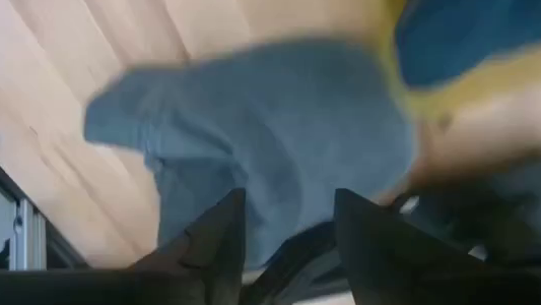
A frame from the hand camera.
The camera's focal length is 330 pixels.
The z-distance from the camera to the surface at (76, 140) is 267 millimetres.
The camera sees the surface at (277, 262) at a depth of 262 millimetres.
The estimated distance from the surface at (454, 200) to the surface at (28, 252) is 356 millimetres.
